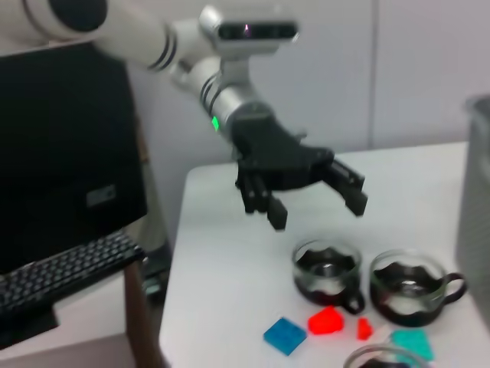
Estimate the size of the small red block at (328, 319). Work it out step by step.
Physical span ≈ 3.7 cm
Edges: (308, 326), (342, 316)
Span in pixels = √((342 − 308)² + (326 − 316)²) = 35 px
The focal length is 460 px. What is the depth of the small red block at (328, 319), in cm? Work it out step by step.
Distance = focal length × physical span ÷ span in pixels = 460 × 3.7 ÷ 35 = 48.6 cm
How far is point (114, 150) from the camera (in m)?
0.792
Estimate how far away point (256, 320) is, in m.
0.503
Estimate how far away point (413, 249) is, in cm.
57.9
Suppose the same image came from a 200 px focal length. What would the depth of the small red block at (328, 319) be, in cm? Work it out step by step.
Distance = focal length × physical span ÷ span in pixels = 200 × 3.7 ÷ 35 = 21.1 cm
